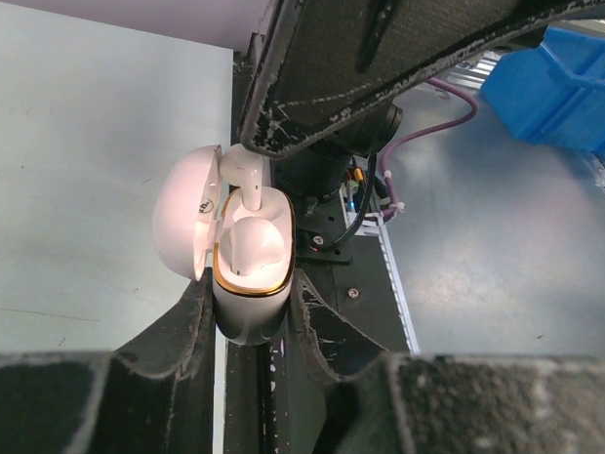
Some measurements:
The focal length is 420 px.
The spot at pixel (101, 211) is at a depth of 35.0 cm.
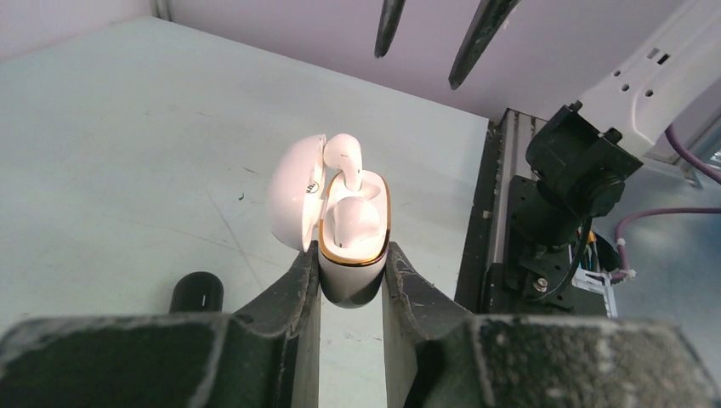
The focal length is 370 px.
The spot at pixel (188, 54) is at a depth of 63.5 cm.
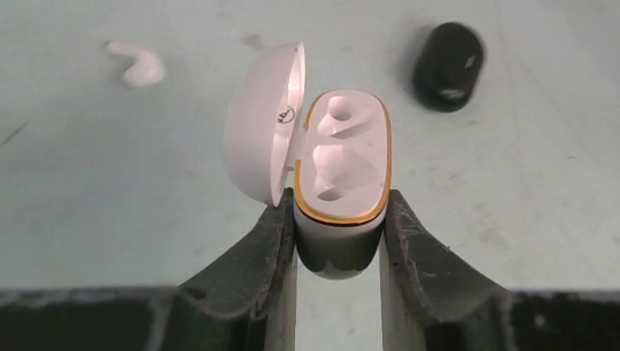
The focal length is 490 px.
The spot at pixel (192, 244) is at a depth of 22.4 cm.
